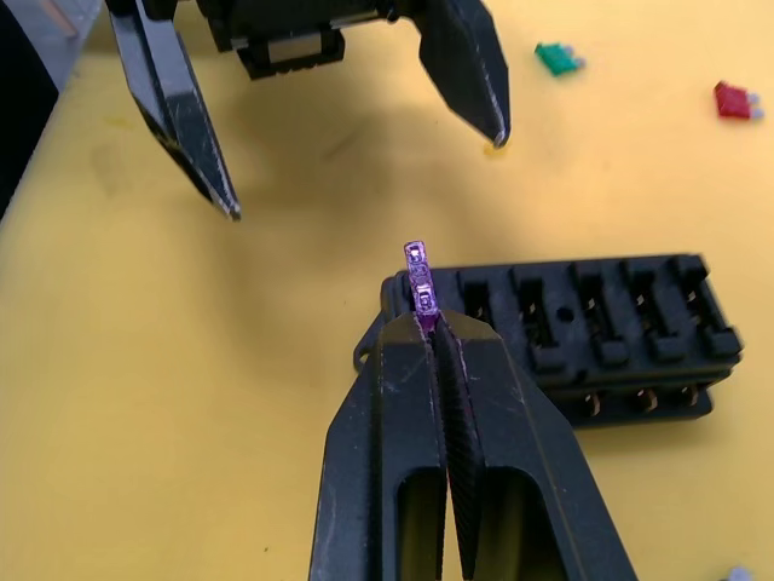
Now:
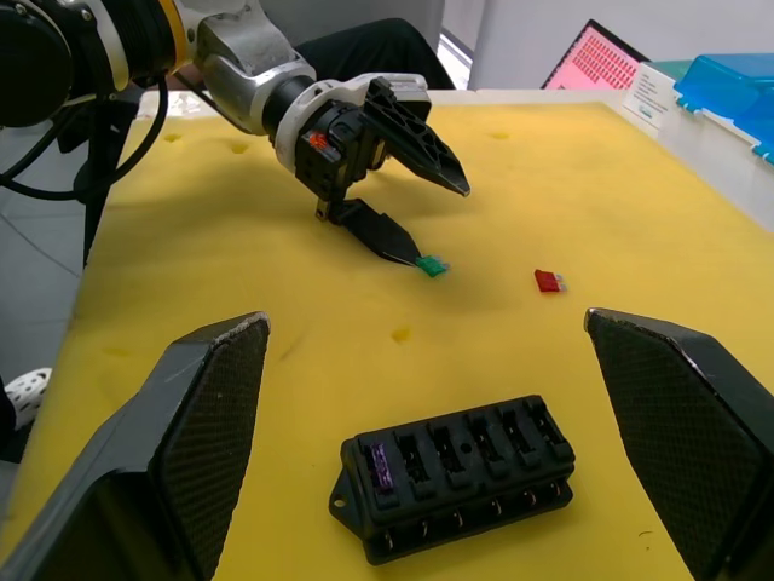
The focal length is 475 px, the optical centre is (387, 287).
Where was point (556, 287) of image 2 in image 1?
[747, 112]
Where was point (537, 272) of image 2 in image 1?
[720, 87]
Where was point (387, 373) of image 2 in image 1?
[467, 197]
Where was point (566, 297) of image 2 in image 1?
[759, 127]
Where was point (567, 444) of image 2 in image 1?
[733, 337]
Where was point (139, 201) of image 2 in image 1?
out of view
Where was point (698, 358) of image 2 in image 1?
on the gripper
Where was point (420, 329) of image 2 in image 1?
[524, 145]
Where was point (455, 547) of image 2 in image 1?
hidden
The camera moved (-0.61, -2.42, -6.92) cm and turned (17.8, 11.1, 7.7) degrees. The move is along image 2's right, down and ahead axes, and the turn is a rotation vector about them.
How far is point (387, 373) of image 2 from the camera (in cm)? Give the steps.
Match in image 1: (467, 197)
Lens distortion: small
Without the rotation = (467, 197) rotated by (-17.8, -11.1, -7.7) degrees = (371, 343)
Parallax in y = 343 - 373 = -30 px
Pixels from centre = 343 - 287 = 56 px
Depth = (focal length * move down - pixels from centre * move ahead) / parallax = (475 * (-2.42) - 56 * (-6.92)) / (-30) = (-1149.5 - (-387.52)) / (-30) = -761.98 / (-30) = 25.4 cm
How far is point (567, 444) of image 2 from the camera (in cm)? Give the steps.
Match in image 1: (733, 337)
Lens distortion: small
Without the rotation = (733, 337) rotated by (-17.8, -11.1, -7.7) degrees = (638, 441)
Parallax in x = 638 - 567 = 71 px
Pixels from centre = 638 - 387 = 251 px
Depth = (focal length * move right - pixels from centre * move ahead) / parallax = (475 * (-0.61) - 251 * (-6.92)) / 71 = (-289.75 - (-1736.92)) / 71 = 1447.17 / 71 = 20.4 cm
